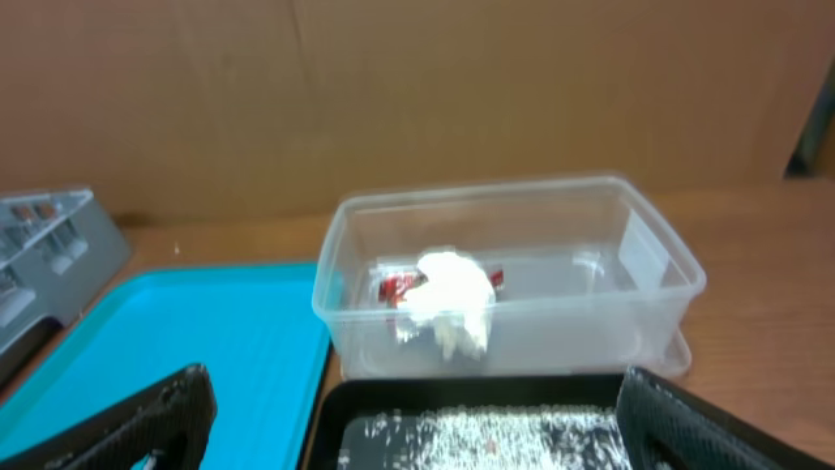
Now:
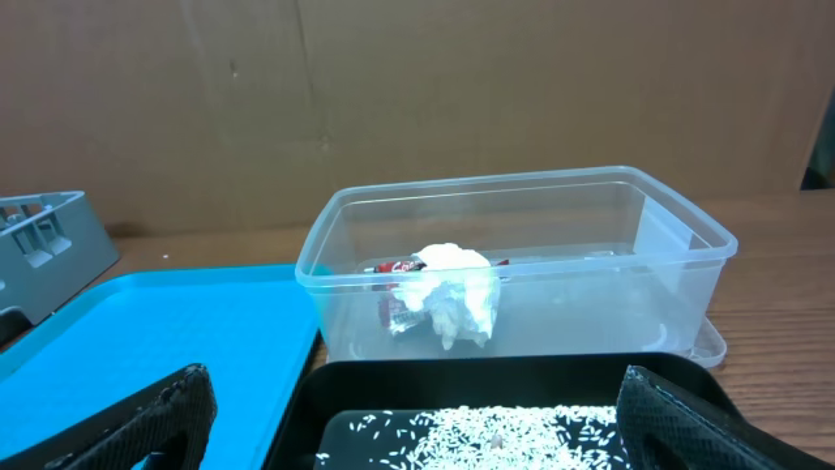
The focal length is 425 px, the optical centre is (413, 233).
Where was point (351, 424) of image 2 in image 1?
[366, 431]
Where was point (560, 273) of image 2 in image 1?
[548, 307]
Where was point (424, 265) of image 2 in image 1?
[425, 277]
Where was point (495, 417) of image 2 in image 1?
[489, 423]
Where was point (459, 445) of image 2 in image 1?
[459, 450]
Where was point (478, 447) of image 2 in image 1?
[474, 451]
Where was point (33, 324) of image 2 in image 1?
[64, 326]
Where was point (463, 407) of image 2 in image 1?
[462, 414]
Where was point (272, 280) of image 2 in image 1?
[281, 280]
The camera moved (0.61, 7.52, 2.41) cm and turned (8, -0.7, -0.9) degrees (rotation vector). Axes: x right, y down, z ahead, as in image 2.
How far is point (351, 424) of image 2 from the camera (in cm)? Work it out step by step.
Match in image 1: (366, 431)
Lens distortion: small
With the camera's turn undone = (366, 431) rotated by (-8, 0.7, 0.9) degrees = (364, 508)
Shift in y = 508 - 424 = 84 px
Pixels from centre = 508 - 233 = 275 px
Depth = (focal length * move down - pixels from centre * move ahead) / shift = (425 * 7.52 - 275 * 2.41) / 84 = (3196 - 662.75) / 84 = 2533.25 / 84 = 30.2 cm
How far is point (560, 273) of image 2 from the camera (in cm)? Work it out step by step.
Match in image 1: (548, 307)
Lens distortion: small
With the camera's turn undone = (548, 307) rotated by (-8, 0.7, 0.9) degrees = (557, 373)
Shift in y = 373 - 273 = 100 px
Pixels from centre = 373 - 233 = 140 px
Depth = (focal length * move down - pixels from centre * move ahead) / shift = (425 * 7.52 - 140 * 2.41) / 100 = (3196 - 337.4) / 100 = 2858.6 / 100 = 28.6 cm
